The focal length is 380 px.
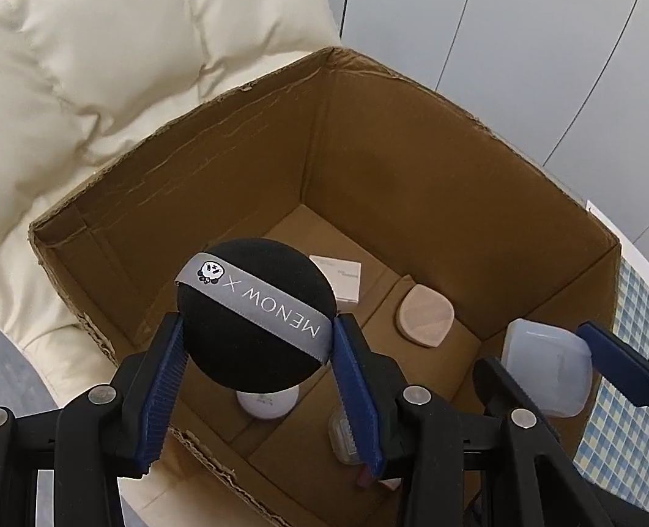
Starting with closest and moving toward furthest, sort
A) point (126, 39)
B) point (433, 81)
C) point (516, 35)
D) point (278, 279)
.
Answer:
1. point (278, 279)
2. point (126, 39)
3. point (516, 35)
4. point (433, 81)

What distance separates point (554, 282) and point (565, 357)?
0.639 feet

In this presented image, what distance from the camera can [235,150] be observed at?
278 mm

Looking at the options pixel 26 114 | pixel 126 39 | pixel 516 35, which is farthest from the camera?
pixel 516 35

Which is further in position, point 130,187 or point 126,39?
point 126,39

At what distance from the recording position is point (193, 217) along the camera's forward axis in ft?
0.95

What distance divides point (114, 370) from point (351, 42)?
137.6 cm

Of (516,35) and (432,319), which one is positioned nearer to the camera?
(432,319)

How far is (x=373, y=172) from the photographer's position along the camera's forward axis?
35.0 centimetres

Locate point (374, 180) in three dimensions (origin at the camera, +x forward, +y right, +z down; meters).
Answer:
(0.357, 0.049, -0.079)

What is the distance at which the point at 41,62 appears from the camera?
0.671 ft

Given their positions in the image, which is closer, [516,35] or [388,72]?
[388,72]

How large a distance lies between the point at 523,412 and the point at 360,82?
0.925ft

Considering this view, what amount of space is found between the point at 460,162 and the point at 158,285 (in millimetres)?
279

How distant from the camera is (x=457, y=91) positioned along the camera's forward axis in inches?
44.71

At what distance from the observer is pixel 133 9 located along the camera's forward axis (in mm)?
244

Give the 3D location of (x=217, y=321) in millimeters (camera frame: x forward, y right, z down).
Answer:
(110, -32, 18)

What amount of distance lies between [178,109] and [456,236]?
30.0 cm

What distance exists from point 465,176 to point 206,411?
0.996 ft

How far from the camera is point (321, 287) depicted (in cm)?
12.3

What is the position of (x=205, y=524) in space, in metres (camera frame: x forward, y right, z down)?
(0.186, -0.065, 0.166)

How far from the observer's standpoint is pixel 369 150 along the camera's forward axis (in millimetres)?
334

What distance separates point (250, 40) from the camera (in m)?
0.34
